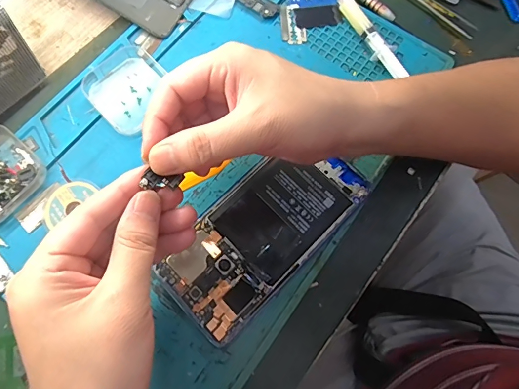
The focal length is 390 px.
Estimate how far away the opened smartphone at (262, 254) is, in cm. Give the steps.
Edge pixels: (346, 162), (195, 321)
True size across the line of sight ≈ 16.1 cm
Apparent size = sqrt((346 - 195)^2 + (321 - 162)^2) = 219 px
Distance = focal length * true size / apparent size = 390 * 16.1 / 219 = 28.7 cm
